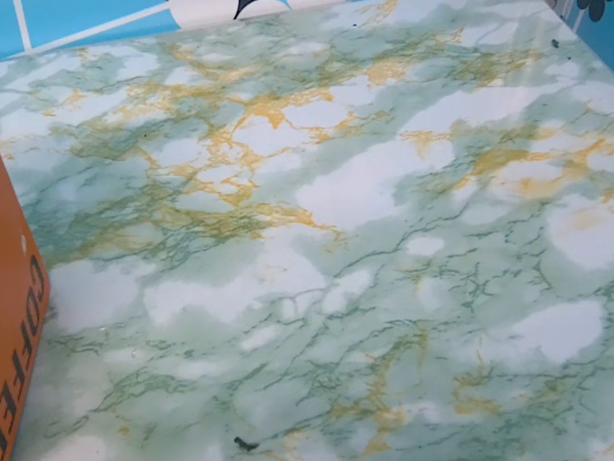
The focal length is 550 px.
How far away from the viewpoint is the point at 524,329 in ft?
0.787

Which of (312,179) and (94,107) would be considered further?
(94,107)

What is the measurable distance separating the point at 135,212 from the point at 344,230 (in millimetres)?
111

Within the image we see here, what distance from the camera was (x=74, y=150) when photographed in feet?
1.066

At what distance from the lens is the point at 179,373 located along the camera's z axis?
0.226m

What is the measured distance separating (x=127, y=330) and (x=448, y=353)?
0.139 metres

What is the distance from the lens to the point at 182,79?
0.369 meters

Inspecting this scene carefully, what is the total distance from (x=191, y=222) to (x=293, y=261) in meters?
0.060

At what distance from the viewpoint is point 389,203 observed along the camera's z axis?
289 millimetres

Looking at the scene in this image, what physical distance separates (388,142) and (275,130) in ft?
0.213

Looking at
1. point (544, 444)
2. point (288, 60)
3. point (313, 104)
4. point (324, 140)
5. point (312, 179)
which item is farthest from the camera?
point (288, 60)

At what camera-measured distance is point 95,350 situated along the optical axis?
9.16 inches

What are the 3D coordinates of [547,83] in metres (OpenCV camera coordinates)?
(0.139, -0.080, 0.351)

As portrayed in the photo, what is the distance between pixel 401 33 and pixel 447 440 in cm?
27.1

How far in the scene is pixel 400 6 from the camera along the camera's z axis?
1.366ft

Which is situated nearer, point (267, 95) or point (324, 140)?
point (324, 140)

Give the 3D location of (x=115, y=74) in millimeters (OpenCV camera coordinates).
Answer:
(-133, -100, 376)

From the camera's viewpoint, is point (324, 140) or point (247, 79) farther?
point (247, 79)

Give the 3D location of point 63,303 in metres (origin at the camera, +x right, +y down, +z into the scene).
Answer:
(-0.117, 0.033, 0.250)

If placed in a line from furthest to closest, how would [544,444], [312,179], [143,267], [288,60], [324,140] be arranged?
[288,60]
[324,140]
[312,179]
[143,267]
[544,444]

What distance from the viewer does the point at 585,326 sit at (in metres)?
0.240

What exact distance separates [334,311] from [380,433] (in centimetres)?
5.6

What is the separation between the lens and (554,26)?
391mm
